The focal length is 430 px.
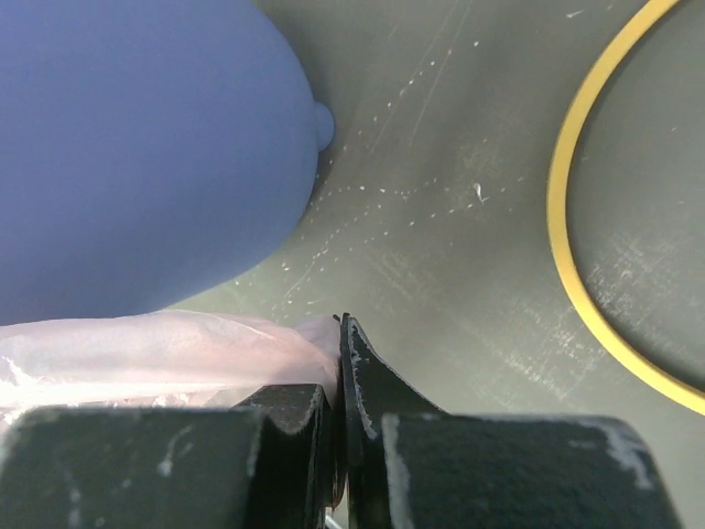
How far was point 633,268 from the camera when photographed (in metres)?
0.243

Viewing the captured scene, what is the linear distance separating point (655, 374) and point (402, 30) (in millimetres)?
252

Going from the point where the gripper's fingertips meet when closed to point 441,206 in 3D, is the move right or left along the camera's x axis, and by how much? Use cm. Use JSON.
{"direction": "right", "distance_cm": 6.3}

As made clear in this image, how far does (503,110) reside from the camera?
25.7 cm

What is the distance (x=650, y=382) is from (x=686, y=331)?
36 mm

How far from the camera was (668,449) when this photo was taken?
0.837 feet

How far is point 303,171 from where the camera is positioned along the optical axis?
0.924ft

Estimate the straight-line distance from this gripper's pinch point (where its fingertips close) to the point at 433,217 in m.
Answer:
0.162

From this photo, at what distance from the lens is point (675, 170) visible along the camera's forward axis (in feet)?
0.739

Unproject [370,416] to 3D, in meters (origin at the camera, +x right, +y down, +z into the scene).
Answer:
(0.003, 0.025, 0.072)

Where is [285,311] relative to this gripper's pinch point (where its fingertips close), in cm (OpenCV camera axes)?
(-5.2, 1.6, 21.6)

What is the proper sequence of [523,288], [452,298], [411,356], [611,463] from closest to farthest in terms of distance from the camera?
[611,463] < [523,288] < [452,298] < [411,356]

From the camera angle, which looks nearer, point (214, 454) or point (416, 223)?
point (214, 454)

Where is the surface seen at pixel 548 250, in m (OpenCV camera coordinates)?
(0.120, -0.011, 0.263)

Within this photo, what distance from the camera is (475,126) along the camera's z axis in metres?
0.266

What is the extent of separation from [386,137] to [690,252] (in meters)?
0.190

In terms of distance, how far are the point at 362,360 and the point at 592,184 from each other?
20.6 cm

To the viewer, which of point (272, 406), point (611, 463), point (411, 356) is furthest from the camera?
point (411, 356)

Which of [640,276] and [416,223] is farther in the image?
[416,223]

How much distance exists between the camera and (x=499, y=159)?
26.4cm

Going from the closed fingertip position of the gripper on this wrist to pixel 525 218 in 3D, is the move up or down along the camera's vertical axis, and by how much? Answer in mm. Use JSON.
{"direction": "up", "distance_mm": 51}

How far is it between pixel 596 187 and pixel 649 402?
132 mm

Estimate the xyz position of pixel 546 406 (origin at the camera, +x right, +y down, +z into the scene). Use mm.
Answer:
(128, 91, 283)

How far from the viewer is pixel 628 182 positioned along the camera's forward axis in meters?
0.236

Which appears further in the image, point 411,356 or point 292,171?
point 411,356

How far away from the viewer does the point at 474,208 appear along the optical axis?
27.7cm

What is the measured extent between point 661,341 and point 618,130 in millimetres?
122
